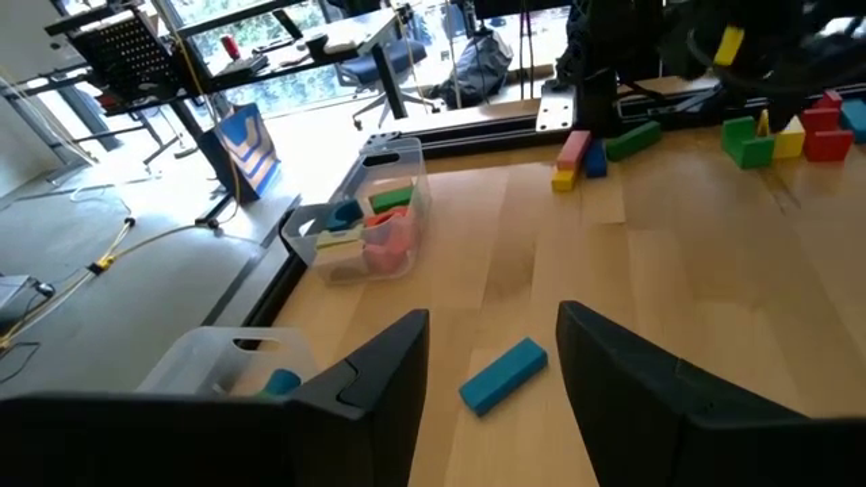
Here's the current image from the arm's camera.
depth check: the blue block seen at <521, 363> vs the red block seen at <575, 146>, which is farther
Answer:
the red block
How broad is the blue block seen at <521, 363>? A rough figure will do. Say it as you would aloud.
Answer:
one inch
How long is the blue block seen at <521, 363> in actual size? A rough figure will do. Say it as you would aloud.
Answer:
three inches
